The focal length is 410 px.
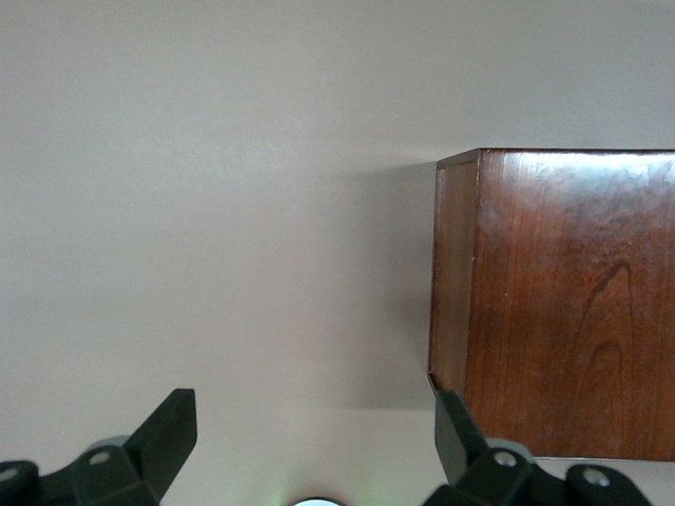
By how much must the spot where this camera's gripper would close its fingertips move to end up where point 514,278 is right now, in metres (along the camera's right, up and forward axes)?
(0.193, 0.040, 0.265)

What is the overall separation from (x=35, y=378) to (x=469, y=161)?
2.555ft

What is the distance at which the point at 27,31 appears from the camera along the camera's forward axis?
1.991 ft

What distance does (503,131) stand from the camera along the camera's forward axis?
0.608 metres

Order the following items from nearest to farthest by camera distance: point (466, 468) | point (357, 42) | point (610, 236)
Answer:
point (466, 468), point (610, 236), point (357, 42)

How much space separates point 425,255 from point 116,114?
52.5 cm

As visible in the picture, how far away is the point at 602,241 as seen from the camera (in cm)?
42.0

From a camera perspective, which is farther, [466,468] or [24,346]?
[24,346]

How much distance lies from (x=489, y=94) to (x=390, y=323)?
14.92 inches

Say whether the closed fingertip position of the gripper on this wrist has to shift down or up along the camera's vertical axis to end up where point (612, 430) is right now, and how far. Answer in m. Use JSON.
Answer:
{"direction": "down", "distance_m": 0.132}

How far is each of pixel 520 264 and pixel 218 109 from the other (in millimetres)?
479

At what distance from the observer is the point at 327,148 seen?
621 mm

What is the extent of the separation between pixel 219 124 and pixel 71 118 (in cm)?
23.3

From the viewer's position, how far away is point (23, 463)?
100 mm

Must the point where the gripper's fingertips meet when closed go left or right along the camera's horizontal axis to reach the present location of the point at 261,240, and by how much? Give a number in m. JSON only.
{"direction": "left", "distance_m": 0.116}

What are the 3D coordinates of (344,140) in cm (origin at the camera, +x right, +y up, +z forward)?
(0.5, 17.7, 61.8)

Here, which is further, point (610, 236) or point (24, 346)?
point (24, 346)

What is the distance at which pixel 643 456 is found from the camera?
18.02 inches

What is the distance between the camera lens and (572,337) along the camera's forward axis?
43.8 cm

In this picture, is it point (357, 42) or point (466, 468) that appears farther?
point (357, 42)

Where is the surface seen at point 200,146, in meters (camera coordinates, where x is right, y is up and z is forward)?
(-0.215, 0.172, 0.627)

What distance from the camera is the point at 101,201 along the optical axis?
0.645 meters

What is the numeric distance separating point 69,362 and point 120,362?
9.1 centimetres

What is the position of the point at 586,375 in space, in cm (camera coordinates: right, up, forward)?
(27.0, -13.0, 44.4)

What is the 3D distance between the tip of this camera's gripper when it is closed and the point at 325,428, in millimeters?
579

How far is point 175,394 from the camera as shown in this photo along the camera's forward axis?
0.464 feet

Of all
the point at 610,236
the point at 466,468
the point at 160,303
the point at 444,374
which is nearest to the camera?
the point at 466,468
